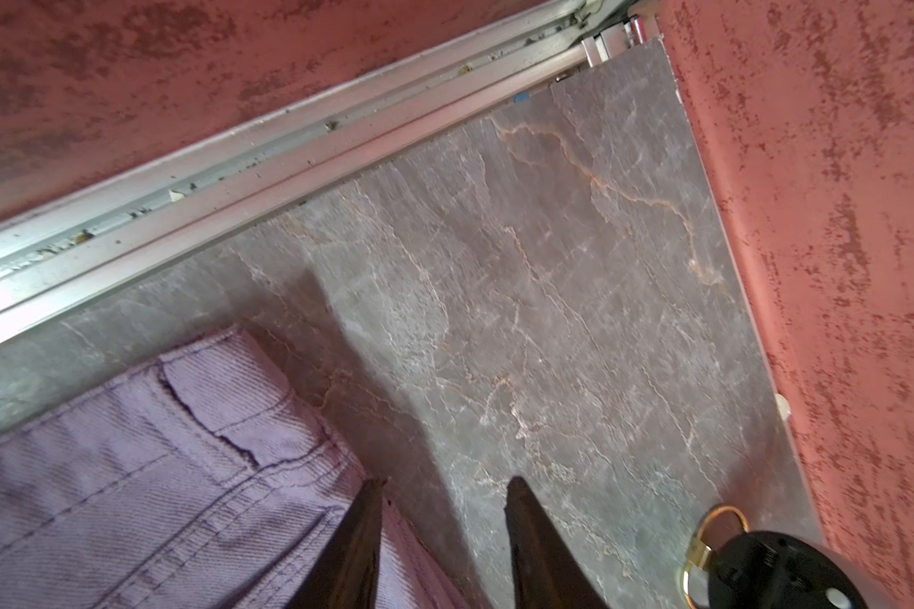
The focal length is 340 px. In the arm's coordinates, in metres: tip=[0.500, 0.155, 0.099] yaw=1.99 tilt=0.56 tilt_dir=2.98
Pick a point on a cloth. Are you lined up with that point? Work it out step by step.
Cloth: at (175, 491)
Going straight down, the gripper lands at: (386, 408)
Offset right in the image ~ -0.088 m
Offset up in the image ~ -0.022 m
Image right, in the arm's axes = (cos(yaw), sin(yaw)) = (cos(1.99), sin(1.99)) = (-0.407, 0.913)
Image up, in the arm's axes = (-sin(yaw), cos(yaw)) = (-0.913, -0.407)
Move = offset right * image right + offset up * image up = -0.088 * (-0.407, 0.913) + (-0.022) * (-0.913, -0.407) = (0.056, -0.071) m
New position = tip + move = (0.500, 0.155) + (0.056, -0.071) = (0.556, 0.084) m
Distance to move = sqrt(0.056**2 + (-0.071)**2) = 0.090 m
Lined up (within 0.02 m)? 0.090 >= 0.02, so no
